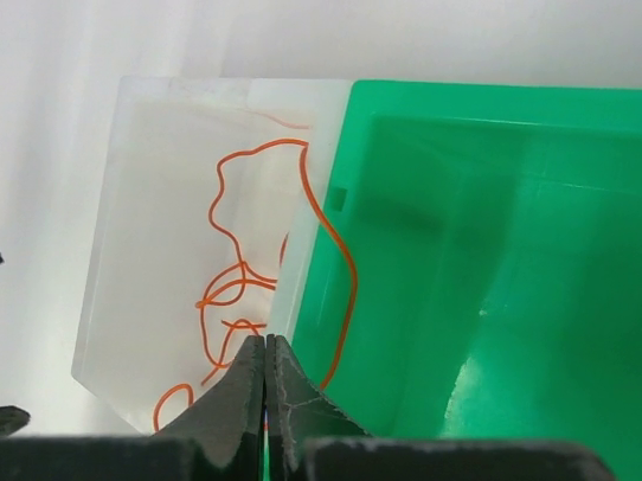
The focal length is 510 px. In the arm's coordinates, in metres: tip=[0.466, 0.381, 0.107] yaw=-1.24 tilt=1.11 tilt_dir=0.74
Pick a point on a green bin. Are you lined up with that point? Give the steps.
Green bin: at (553, 213)
Spot straight below the gripper: (399, 337)
Offset right in the picture: about 0.062 m
Offset up in the picture: about 0.044 m
Picture right, in the arm's axes = (cos(yaw), sin(yaw)) = (cos(-1.24), sin(-1.24)) = (0.325, -0.946)
Picture up, in the arm's axes = (-sin(yaw), cos(yaw)) = (0.946, 0.325)
Move = offset right * picture right + offset up * picture up = 0.062 * (0.325, -0.946) + 0.044 * (0.946, 0.325) = (0.062, -0.044) m
New position = tip + move = (0.466, 0.381) + (0.062, -0.044) = (0.528, 0.337) m
Distance to move = sqrt(0.062^2 + (-0.044)^2) = 0.076 m
Lined up (within 0.02 m)? 0.076 >= 0.02, so no
